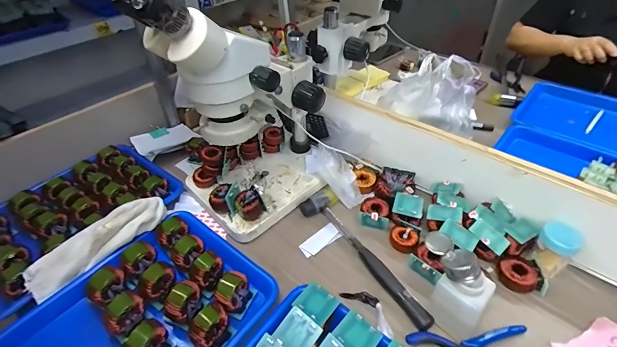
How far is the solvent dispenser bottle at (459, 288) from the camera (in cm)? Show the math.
Opposite edges: (475, 254), (441, 325)
True size ≈ 9.9 cm
Size in the image = √((475 − 441)² + (325 − 254)²) = 79 px
Focal length ≈ 340 px
Depth = focal length × true size ÷ size in the image = 340 × 9.9 ÷ 79 = 42.6 cm
